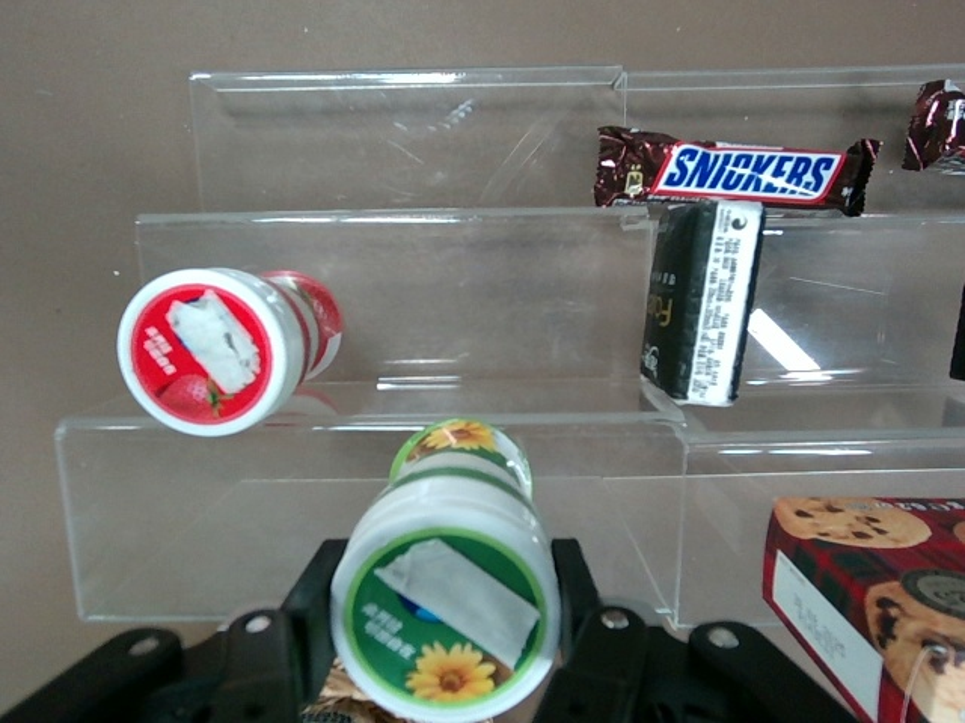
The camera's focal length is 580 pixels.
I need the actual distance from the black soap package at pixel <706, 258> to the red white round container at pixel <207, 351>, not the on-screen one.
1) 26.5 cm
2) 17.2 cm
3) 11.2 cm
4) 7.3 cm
2
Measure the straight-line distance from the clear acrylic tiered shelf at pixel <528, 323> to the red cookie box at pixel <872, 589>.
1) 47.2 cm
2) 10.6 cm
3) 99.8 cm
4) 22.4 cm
4
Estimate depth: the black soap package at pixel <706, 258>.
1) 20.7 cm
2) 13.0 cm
1
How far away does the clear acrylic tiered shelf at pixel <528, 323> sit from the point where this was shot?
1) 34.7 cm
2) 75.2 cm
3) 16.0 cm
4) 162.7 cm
1
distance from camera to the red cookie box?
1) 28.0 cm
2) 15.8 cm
2
